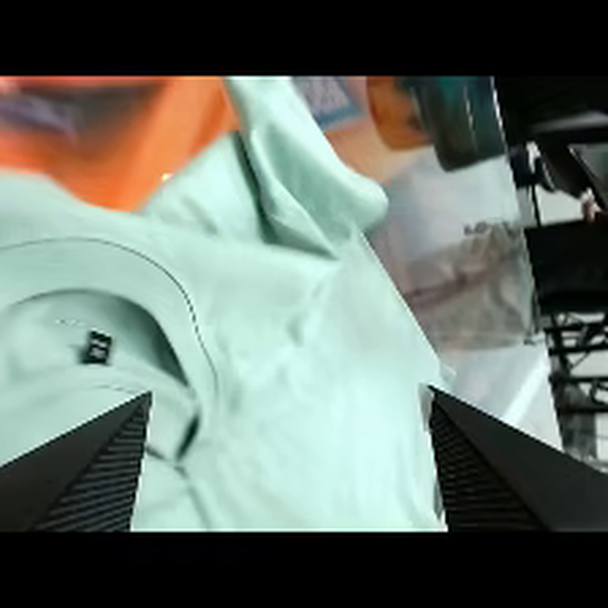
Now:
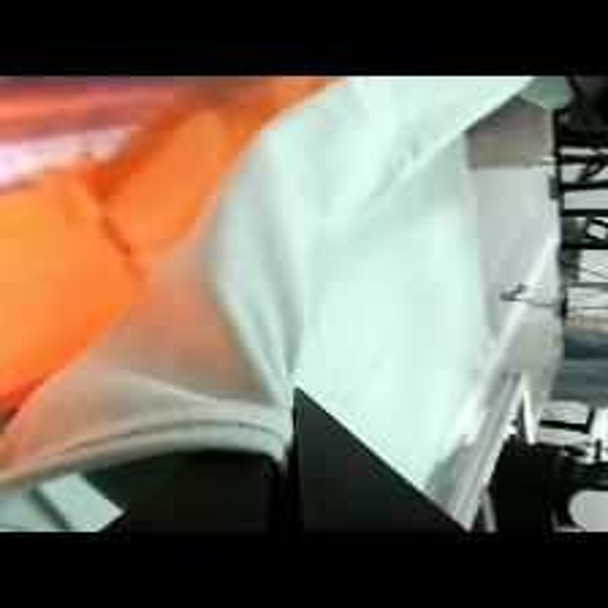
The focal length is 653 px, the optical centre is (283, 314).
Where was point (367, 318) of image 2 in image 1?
[330, 362]
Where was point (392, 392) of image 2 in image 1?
[363, 450]
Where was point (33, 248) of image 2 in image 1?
out of view
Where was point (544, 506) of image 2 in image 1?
out of view
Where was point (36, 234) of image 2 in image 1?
out of view
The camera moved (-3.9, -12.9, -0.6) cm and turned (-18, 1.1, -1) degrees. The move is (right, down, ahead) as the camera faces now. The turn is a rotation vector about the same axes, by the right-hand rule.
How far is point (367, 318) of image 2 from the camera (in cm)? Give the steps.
Match in image 1: (330, 362)
Lens distortion: small
Corrected for the turn = (330, 362) rotated by (18, -1.1, 1) degrees = (319, 154)
Shift in y = 154 - 318 = -164 px
Pixels from centre = 154 - 314 = -160 px
Depth = (focal length × move down - pixels from centre × move ahead) / shift = (653 × (-12.9) - (-160) × (-0.6)) / (-164) = (-8423.7 - 96) / (-164) = -8519.7 / (-164) = 51.9 cm
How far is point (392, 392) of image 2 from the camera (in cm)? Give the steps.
Match in image 1: (363, 450)
Lens distortion: small
Corrected for the turn = (363, 450) rotated by (18, -1.1, 1) degrees = (349, 244)
Shift in y = 244 - 392 = -148 px
Pixels from centre = 244 - 314 = -70 px
Depth = (focal length × move down - pixels from centre × move ahead) / shift = (653 × (-12.9) - (-70) × (-0.6)) / (-148) = (-8423.7 - 42) / (-148) = -8465.7 / (-148) = 57.2 cm
